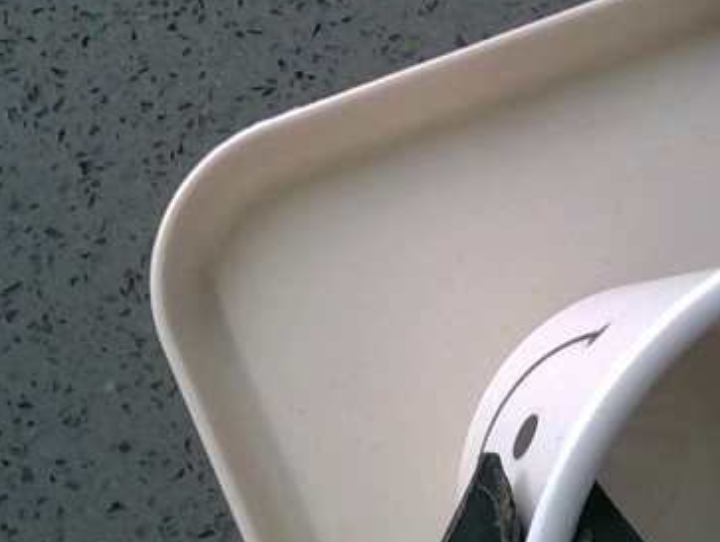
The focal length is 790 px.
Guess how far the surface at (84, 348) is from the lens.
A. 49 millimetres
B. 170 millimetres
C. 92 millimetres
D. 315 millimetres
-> B
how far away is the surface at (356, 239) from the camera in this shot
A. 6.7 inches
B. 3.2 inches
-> A
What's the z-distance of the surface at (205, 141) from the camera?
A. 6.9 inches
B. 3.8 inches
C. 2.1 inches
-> A
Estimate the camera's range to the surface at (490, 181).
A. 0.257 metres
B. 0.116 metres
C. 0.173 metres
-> C
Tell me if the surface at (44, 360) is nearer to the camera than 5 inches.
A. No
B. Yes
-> A
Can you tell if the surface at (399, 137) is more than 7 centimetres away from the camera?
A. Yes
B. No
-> A
